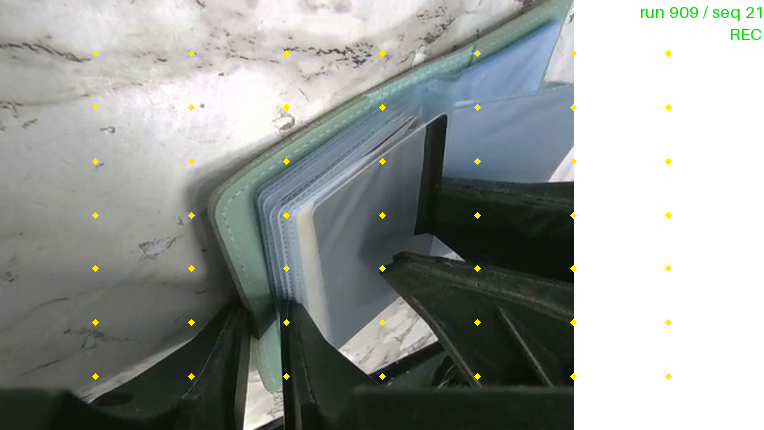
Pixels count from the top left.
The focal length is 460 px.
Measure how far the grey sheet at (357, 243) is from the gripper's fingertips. About 3.7 cm from the grey sheet at (357, 243).
